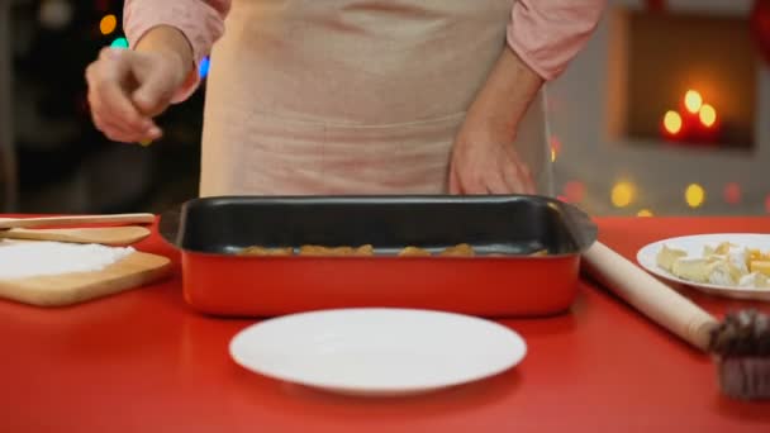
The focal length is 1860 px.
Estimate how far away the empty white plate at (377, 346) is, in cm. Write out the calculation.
Endpoints: (228, 352), (526, 352)
Real size ≈ 24.5 cm
Apparent size = 526 - 228 = 298 px
Depth = focal length * real size / apparent size = 1860 * 24.5 / 298 = 152.9 cm
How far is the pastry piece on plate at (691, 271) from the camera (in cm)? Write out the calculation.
Endpoints: (671, 267), (711, 271)
Real size ≈ 3.8 cm
Apparent size = sqrt((711 - 671)^2 + (271 - 267)^2) = 40 px
Depth = focal length * real size / apparent size = 1860 * 3.8 / 40 = 176.7 cm
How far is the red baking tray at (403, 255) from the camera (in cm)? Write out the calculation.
Endpoints: (161, 236), (595, 236)
Real size ≈ 38.6 cm
Apparent size = 595 - 161 = 434 px
Depth = focal length * real size / apparent size = 1860 * 38.6 / 434 = 165.4 cm
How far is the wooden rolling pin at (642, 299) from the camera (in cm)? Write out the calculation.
Endpoints: (583, 252), (709, 337)
Real size ≈ 13.7 cm
Apparent size = sqrt((709 - 583)^2 + (337 - 252)^2) = 152 px
Depth = focal length * real size / apparent size = 1860 * 13.7 / 152 = 167.6 cm
